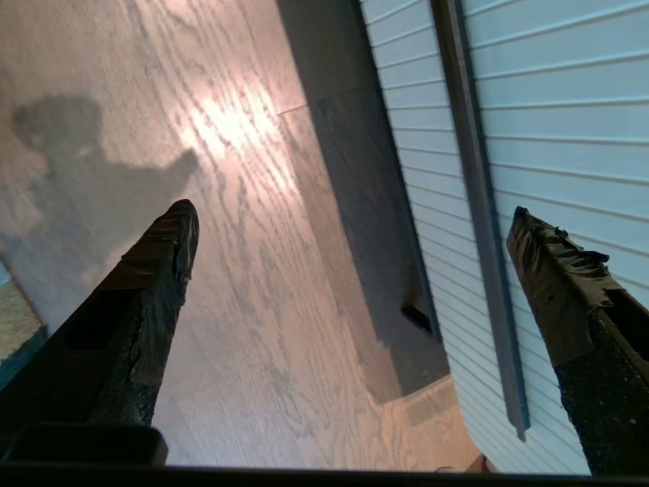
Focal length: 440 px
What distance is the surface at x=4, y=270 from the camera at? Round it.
19 in
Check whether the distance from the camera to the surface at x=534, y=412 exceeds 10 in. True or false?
true
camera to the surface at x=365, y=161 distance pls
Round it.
23 in
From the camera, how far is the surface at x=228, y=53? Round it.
20 in
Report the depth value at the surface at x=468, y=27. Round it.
12 in
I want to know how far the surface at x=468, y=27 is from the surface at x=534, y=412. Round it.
13 in
